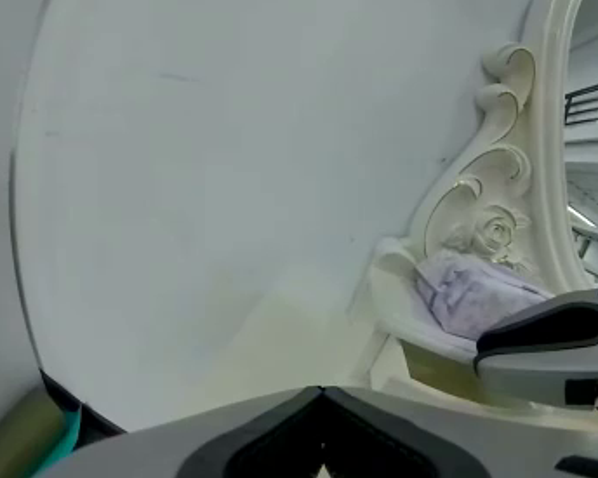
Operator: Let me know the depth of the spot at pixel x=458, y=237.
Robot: about 281 mm
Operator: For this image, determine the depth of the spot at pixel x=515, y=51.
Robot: about 212 mm
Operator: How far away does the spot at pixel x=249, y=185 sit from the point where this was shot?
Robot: about 356 mm
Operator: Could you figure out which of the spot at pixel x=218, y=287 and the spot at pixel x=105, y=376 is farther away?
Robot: the spot at pixel x=105, y=376
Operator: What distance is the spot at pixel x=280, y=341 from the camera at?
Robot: about 275 mm
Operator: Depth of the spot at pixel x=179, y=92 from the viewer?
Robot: about 344 mm
